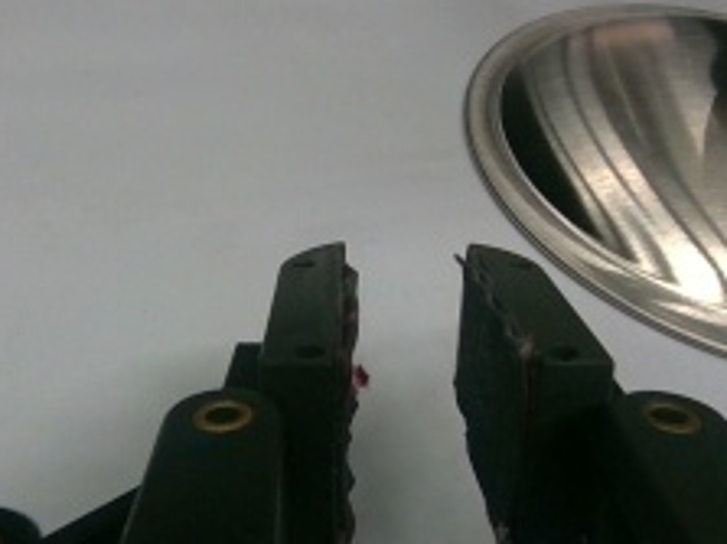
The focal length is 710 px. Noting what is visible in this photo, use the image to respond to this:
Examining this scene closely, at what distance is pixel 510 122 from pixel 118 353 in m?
0.11

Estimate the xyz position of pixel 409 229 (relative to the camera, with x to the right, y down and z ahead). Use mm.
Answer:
(10, -10, 161)

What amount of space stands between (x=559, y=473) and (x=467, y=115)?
5.12 inches

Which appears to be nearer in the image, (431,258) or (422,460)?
(422,460)

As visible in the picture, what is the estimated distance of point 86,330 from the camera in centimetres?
13.4

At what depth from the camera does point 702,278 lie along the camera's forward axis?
0.499 ft

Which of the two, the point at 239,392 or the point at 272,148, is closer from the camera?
the point at 239,392

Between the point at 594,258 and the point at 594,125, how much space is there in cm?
4.5

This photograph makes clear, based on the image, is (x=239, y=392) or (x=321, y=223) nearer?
(x=239, y=392)

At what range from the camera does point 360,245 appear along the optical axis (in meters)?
0.16

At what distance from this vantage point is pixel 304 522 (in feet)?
0.25

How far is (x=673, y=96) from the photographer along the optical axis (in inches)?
7.50

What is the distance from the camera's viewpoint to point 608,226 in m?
0.16

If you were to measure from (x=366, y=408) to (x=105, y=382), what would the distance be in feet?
0.16

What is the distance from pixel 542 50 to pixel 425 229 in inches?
3.08

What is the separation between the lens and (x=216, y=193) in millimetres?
162

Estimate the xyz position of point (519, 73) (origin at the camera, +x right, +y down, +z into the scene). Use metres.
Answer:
(0.043, -0.055, 0.197)

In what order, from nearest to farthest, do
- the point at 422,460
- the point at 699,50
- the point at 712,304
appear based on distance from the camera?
the point at 422,460
the point at 712,304
the point at 699,50

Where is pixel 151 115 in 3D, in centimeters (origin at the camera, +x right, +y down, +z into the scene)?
(-5.4, -4.0, 17.9)

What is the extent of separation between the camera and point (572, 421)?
70mm

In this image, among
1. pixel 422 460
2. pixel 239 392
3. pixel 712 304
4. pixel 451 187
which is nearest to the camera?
pixel 239 392

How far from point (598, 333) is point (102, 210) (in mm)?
110

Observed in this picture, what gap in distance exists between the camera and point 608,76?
0.20 metres
